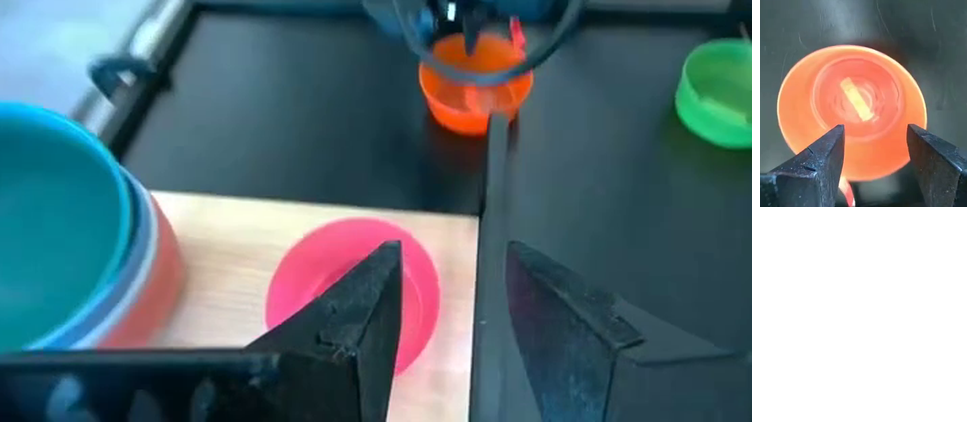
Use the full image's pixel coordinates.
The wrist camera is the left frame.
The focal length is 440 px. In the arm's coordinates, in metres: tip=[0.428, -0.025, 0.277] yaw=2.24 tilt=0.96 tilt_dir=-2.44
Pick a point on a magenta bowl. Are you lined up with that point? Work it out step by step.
Magenta bowl: pixel (318, 275)
Going straight down, the gripper lands at: (446, 403)
Offset right in the picture ≈ -0.091 m
Offset up in the picture ≈ 0.081 m
Picture right, in the arm's axes = (cos(yaw), sin(yaw)) = (cos(2.24), sin(2.24)) = (-0.620, 0.784)
Picture up, in the arm's axes = (-sin(yaw), cos(yaw)) = (-0.784, -0.620)
Move = offset right × picture right + offset up × picture up = -0.091 × (-0.620, 0.784) + 0.081 × (-0.784, -0.620) = (-0.007, -0.122) m
Target = tip + move = (0.428, -0.025) + (-0.007, -0.122) = (0.421, -0.147) m
Distance to move = √((-0.007)² + (-0.122)²) = 0.122 m
Lined up (within 0.02 m)? 0.122 ≥ 0.02, so no
